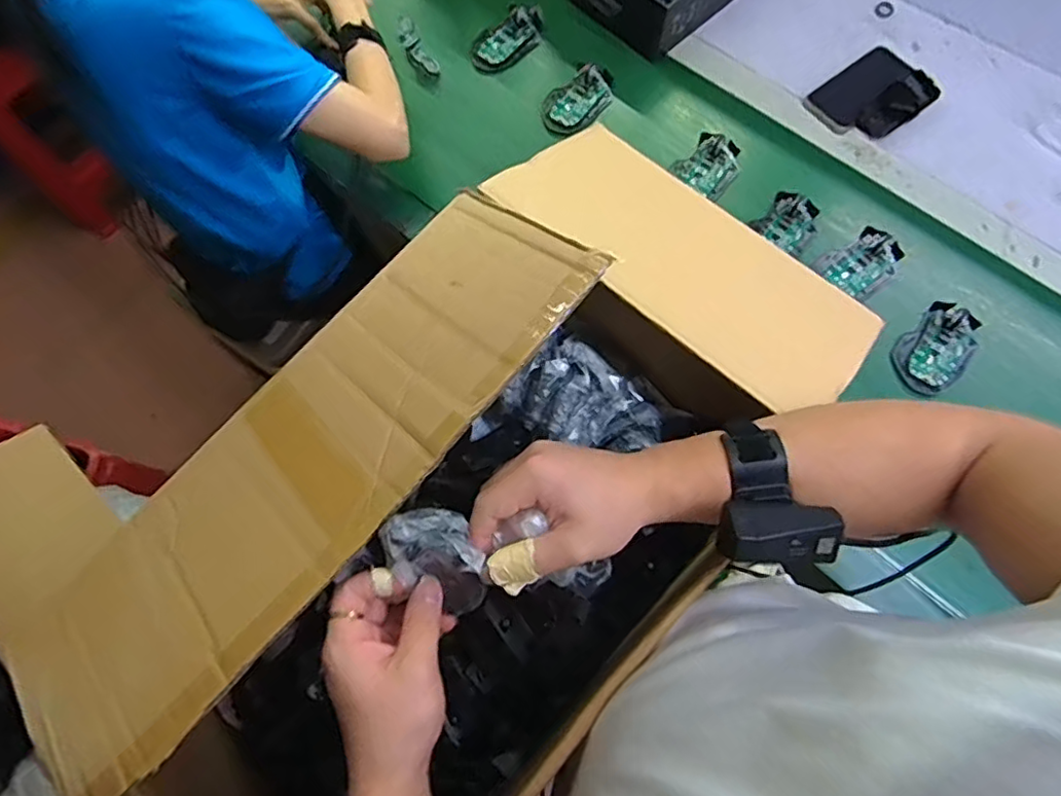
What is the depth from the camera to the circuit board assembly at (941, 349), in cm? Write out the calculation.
Edges: (972, 314), (904, 385)
True size parallel to the image plane ~ 11.4 cm
Apparent size = sqrt((972 - 904)**2 + (385 - 314)**2) = 98 px
Focal length ~ 610 px
Depth = focal length * true size / apparent size = 610 * 11.4 / 98 = 71.0 cm
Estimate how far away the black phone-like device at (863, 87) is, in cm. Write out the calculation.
Edges: (834, 132), (922, 70)
True size parallel to the image plane ~ 14.3 cm
Apparent size = sqrt((922 - 834)**2 + (132 - 70)**2) = 108 px
Depth = focal length * true size / apparent size = 610 * 14.3 / 108 = 80.8 cm
